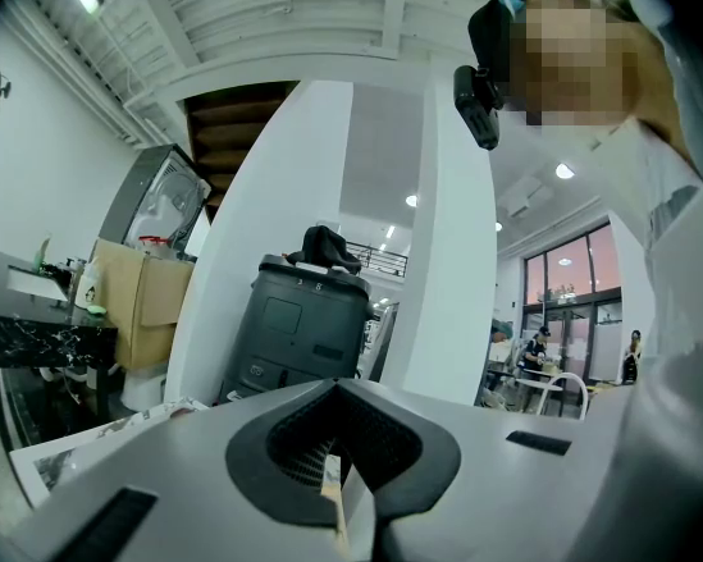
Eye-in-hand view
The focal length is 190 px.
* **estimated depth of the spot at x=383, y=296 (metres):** 5.76
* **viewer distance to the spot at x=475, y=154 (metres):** 0.60
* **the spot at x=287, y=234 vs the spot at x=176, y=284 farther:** spot at x=287, y=234
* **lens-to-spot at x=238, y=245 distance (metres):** 0.85
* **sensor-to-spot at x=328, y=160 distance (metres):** 2.11
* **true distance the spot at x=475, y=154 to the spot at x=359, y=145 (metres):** 4.47
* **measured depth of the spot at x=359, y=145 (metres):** 4.12
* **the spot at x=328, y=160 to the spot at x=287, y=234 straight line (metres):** 1.28
